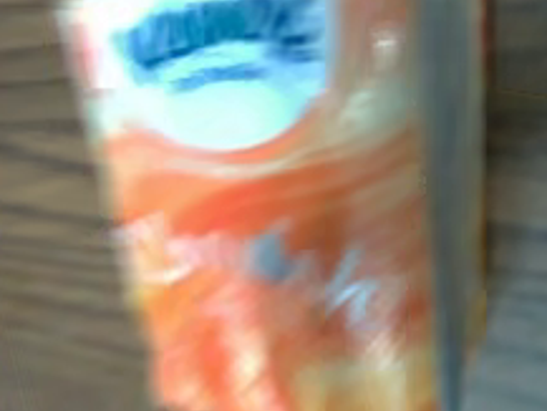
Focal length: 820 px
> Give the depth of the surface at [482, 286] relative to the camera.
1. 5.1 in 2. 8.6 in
1
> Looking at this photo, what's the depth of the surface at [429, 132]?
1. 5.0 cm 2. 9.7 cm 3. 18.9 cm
2
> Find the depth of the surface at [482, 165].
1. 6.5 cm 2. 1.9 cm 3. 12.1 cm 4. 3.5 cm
3
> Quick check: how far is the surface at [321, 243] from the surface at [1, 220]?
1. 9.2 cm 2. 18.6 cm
1
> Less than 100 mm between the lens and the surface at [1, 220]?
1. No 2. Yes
1
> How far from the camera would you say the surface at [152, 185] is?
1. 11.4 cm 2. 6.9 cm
1
